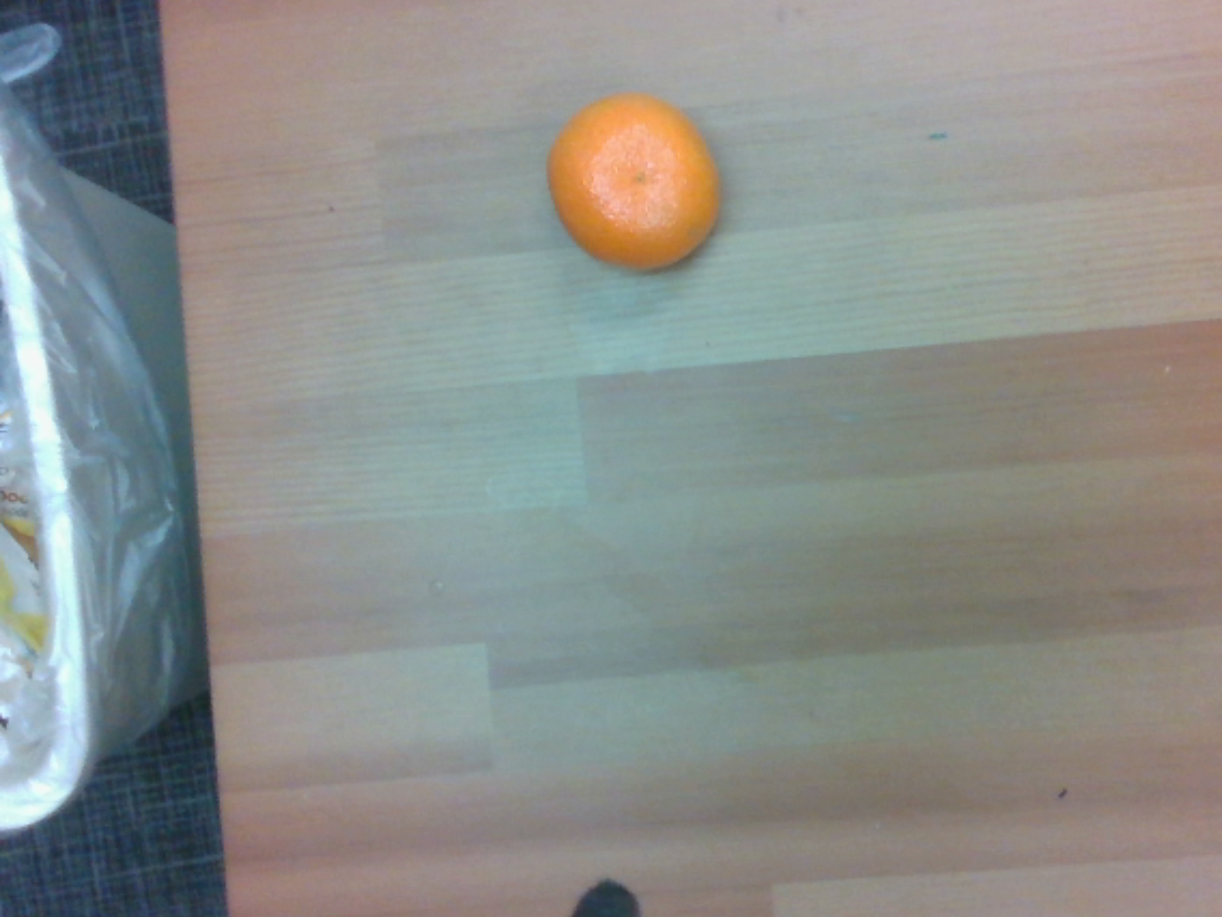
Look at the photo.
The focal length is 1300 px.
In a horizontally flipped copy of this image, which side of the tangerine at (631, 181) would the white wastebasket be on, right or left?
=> right
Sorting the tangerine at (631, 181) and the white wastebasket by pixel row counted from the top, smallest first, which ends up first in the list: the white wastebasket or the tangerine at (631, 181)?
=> the tangerine
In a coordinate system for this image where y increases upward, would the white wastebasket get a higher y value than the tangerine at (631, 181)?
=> no
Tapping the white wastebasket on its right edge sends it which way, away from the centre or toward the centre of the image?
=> away from the centre
